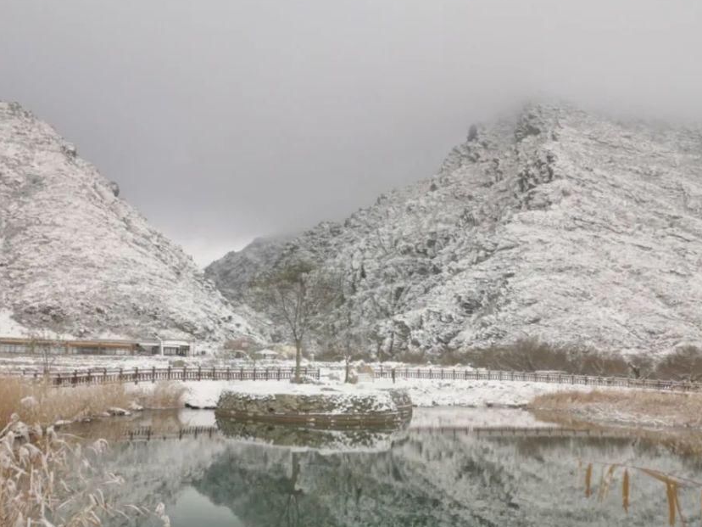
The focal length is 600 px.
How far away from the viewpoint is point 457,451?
939 inches

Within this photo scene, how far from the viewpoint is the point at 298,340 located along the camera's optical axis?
39.8m

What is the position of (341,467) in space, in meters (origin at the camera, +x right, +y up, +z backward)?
(-0.33, -6.56, -19.32)

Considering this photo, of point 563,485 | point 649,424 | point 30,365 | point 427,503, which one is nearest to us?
point 427,503

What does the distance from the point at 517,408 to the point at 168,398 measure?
25381mm

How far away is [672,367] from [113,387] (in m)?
68.5

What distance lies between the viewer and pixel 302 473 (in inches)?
720

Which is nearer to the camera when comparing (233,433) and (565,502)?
(565,502)

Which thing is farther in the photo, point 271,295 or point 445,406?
point 271,295

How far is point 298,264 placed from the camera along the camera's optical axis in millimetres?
63705

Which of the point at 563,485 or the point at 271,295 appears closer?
the point at 563,485

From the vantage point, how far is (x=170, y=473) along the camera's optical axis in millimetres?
17314

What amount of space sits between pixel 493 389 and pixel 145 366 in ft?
96.7

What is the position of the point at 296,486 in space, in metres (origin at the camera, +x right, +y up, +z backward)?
(-1.54, -6.23, -16.68)

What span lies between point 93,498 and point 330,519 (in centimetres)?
930

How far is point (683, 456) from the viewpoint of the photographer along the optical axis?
2342cm

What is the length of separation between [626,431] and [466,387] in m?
18.5

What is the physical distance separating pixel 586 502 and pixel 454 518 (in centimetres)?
431

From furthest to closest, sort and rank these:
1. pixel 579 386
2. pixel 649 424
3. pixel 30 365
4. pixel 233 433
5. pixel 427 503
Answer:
1. pixel 579 386
2. pixel 30 365
3. pixel 649 424
4. pixel 233 433
5. pixel 427 503

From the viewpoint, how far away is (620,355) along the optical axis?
266ft

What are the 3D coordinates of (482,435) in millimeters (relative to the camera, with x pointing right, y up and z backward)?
(6274, -8235, -28915)

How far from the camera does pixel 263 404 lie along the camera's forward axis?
29.7 m

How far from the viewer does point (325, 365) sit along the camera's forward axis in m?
62.9
